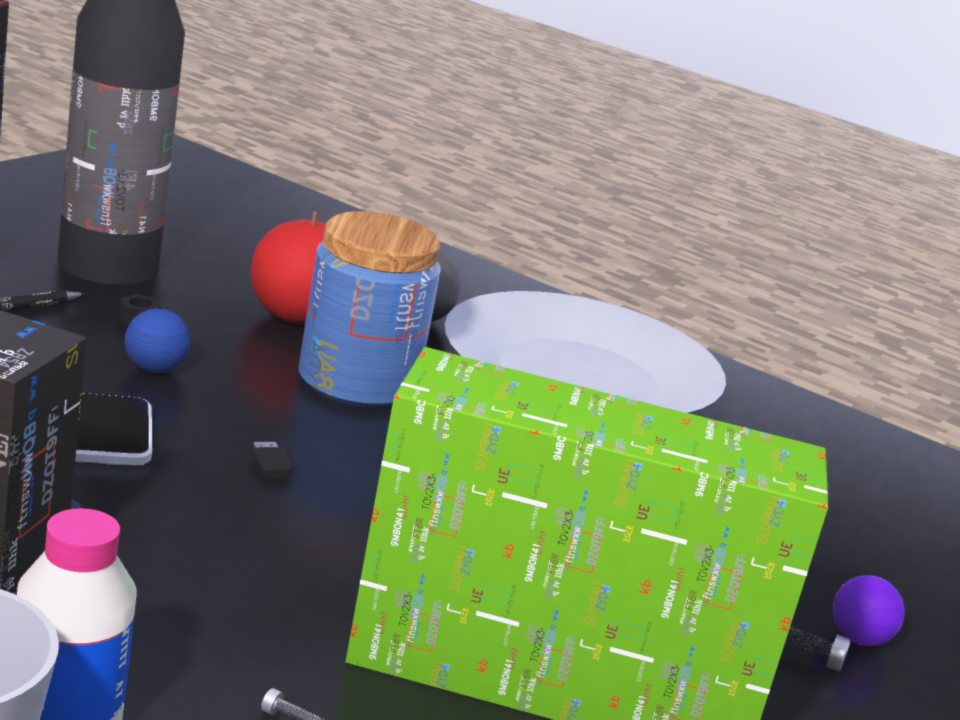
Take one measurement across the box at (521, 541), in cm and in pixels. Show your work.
True size ≈ 20.3 cm
Edges: (374, 504), (794, 610)
Size in pixels = √((794 - 374)² + (610 - 504)²) = 433 px
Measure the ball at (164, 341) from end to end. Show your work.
True size ≈ 4.2 cm
Edges: (125, 341), (190, 341)
Size in pixels = 190 - 125 = 65 px
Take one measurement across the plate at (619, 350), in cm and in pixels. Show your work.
True size ≈ 20.8 cm
Edges: (453, 309), (724, 377)
Size in pixels = √((724 - 453)² + (377 - 309)²) = 279 px
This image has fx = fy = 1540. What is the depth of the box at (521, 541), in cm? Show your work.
Distance = focal length × true size / size in pixels = 1540 × 20.3 / 433 = 72.2 cm
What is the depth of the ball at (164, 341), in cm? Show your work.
Distance = focal length × true size / size in pixels = 1540 × 4.2 / 65 = 99.5 cm
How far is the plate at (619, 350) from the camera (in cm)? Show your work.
Distance = focal length × true size / size in pixels = 1540 × 20.8 / 279 = 114.8 cm
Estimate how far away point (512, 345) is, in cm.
117.5
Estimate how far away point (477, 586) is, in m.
0.745
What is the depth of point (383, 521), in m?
0.741
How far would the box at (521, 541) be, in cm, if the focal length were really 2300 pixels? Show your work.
Distance = focal length × true size / size in pixels = 2300 × 20.3 / 433 = 107.8 cm
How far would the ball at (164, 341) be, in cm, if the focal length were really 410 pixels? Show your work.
Distance = focal length × true size / size in pixels = 410 × 4.2 / 65 = 26.5 cm
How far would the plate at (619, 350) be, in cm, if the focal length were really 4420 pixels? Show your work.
Distance = focal length × true size / size in pixels = 4420 × 20.8 / 279 = 329.5 cm
